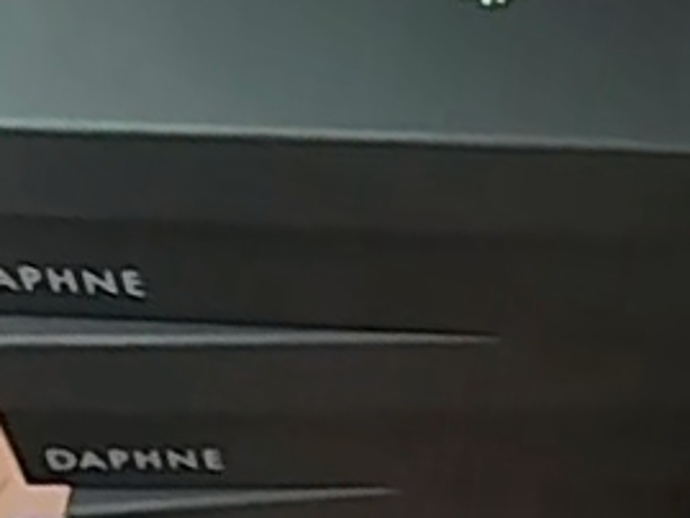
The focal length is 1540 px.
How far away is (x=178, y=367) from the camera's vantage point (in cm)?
59.0

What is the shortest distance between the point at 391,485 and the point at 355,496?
17mm

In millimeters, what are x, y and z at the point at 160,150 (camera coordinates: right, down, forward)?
(-61, -36, 517)

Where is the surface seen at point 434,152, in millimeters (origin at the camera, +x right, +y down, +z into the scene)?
(29, -34, 494)

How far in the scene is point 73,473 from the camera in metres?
0.648

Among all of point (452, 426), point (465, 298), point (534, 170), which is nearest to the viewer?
point (534, 170)

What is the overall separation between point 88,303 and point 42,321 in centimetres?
2.1

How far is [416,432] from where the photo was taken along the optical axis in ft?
1.977

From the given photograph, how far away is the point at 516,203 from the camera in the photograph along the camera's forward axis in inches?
19.71

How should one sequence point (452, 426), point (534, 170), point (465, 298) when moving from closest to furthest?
point (534, 170) → point (465, 298) → point (452, 426)

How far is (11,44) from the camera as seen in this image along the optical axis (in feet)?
1.844

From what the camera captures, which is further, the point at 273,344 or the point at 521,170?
the point at 273,344

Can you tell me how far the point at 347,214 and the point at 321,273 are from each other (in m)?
0.036

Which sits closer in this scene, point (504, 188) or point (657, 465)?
point (504, 188)

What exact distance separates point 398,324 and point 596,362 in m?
0.074

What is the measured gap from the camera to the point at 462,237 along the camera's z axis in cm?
51.5

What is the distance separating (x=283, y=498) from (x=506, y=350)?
0.140m

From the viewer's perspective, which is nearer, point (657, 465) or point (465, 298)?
point (465, 298)

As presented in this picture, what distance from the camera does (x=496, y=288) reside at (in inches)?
21.07

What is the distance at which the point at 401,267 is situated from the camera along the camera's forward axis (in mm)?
535

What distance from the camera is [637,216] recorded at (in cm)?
49.8

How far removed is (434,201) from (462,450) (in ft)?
0.471

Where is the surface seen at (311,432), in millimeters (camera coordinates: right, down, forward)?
(-13, 69, 609)
